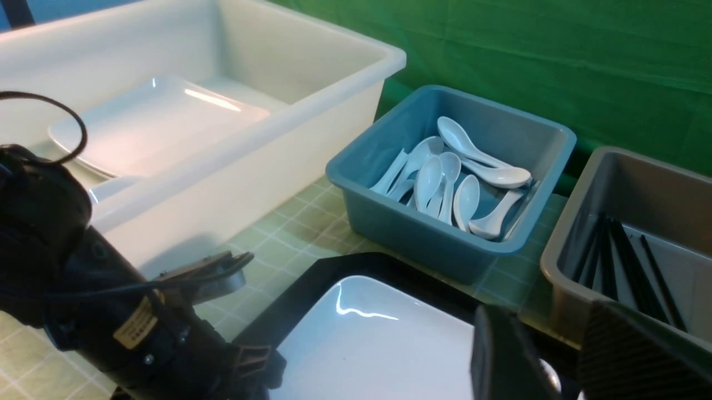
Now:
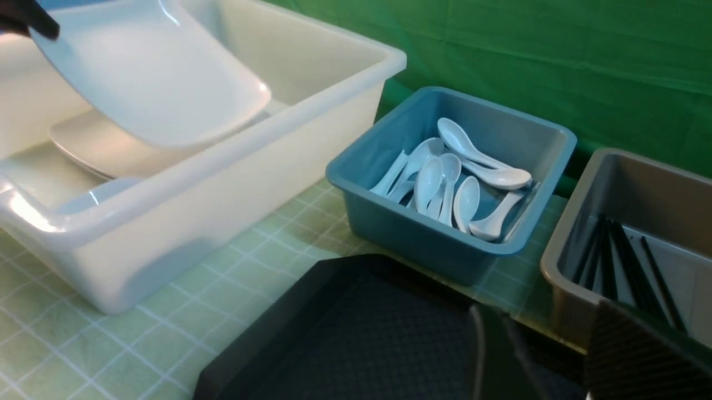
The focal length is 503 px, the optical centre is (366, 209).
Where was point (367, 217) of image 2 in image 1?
[367, 215]
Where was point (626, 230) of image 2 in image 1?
[626, 229]
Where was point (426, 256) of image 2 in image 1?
[426, 255]
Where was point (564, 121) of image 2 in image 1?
[564, 119]
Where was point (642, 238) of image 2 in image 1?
[641, 236]
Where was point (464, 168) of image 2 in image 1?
[463, 166]
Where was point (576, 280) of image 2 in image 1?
[576, 278]
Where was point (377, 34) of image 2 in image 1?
[377, 33]
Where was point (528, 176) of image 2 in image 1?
[528, 175]
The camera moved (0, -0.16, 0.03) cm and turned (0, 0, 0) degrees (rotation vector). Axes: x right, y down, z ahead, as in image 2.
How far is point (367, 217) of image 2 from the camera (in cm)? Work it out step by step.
In image 1: (367, 215)
Lens distortion: small
With the camera's turn undone = (367, 215) rotated by (0, 0, 0) degrees = (367, 215)
Disparity in y = 215 - 217 = -2 px, too small to triangulate
Depth by eye ≈ 56.9 cm
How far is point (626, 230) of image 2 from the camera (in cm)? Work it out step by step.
In image 1: (626, 229)
Lens distortion: small
With the camera's turn undone = (626, 229) rotated by (0, 0, 0) degrees = (626, 229)
Disparity in y = 229 - 230 = -1 px, too small to triangulate
Depth by eye ≈ 66.7 cm
